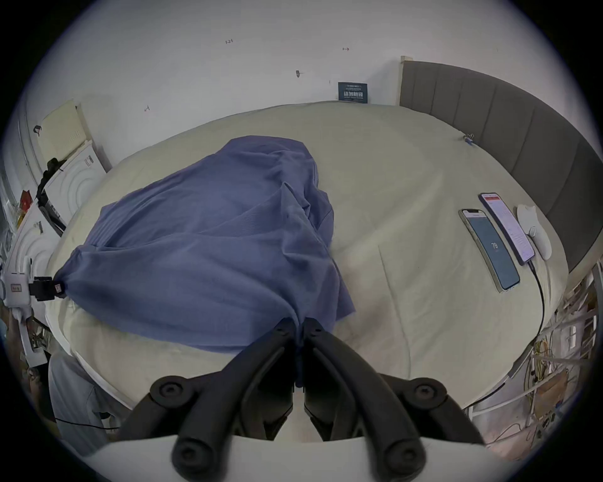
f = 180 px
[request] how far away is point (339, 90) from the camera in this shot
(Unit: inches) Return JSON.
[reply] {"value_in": 29.6}
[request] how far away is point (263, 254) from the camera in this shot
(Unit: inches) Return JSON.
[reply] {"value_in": 6.7}
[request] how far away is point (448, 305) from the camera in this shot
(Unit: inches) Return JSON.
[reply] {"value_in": 5.3}
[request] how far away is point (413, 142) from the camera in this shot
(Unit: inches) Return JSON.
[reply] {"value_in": 13.3}
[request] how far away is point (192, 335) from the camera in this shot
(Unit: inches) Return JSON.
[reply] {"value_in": 5.3}
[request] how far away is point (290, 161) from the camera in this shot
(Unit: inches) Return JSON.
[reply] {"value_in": 9.7}
